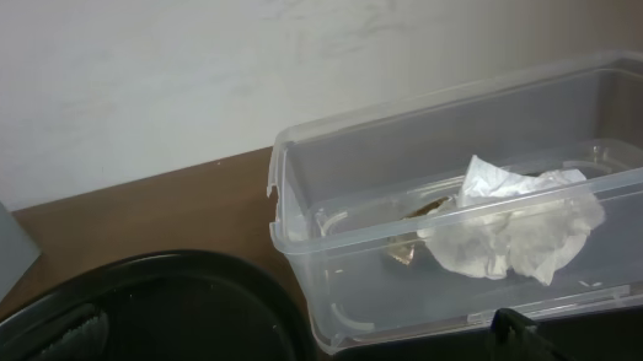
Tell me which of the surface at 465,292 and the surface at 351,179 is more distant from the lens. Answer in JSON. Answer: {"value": "surface at 351,179"}
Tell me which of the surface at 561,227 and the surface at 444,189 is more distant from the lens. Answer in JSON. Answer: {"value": "surface at 444,189"}
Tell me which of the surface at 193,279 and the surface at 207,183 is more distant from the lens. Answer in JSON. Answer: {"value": "surface at 207,183"}
